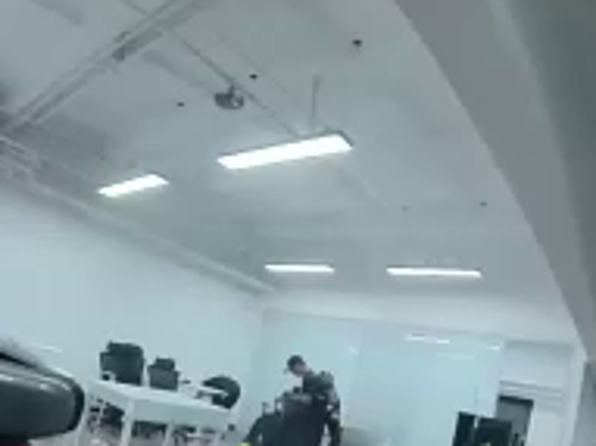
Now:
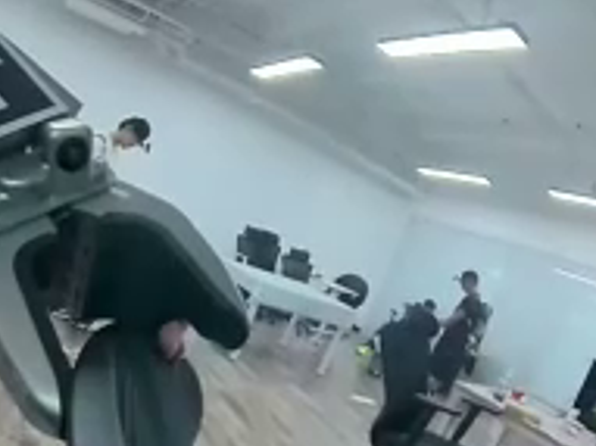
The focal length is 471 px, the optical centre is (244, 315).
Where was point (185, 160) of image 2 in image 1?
[42, 282]
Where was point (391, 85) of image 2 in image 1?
[233, 194]
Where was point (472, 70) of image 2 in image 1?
[306, 173]
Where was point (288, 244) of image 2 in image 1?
[152, 355]
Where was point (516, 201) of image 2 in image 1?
[360, 282]
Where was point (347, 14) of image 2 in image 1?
[188, 132]
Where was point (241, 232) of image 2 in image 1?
[104, 348]
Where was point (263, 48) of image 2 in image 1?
[109, 168]
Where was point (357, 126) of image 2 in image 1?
[204, 233]
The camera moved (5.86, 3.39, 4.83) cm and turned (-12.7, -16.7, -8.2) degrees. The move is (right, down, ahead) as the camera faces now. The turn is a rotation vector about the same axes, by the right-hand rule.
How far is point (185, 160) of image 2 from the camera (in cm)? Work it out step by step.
In image 1: (42, 282)
Lens distortion: too large to triangulate
Depth ≈ 530.6 cm
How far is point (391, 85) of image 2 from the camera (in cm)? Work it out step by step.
In image 1: (233, 194)
Lens distortion: too large to triangulate
Depth ≈ 538.0 cm
